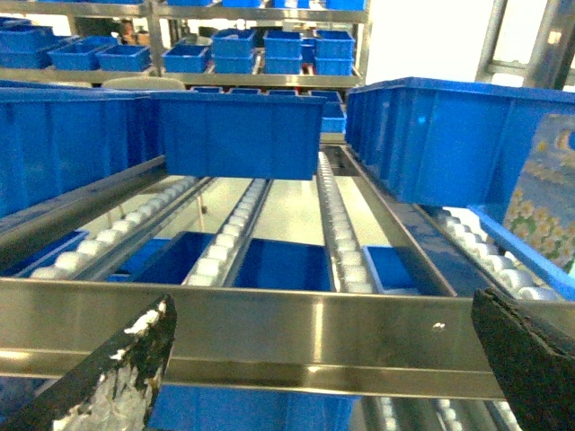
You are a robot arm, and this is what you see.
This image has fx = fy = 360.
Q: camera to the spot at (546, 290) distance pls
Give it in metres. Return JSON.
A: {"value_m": 0.322}
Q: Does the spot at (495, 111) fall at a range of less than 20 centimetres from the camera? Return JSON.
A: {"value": false}
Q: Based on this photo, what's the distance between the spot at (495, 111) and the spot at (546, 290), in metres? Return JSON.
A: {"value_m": 0.260}
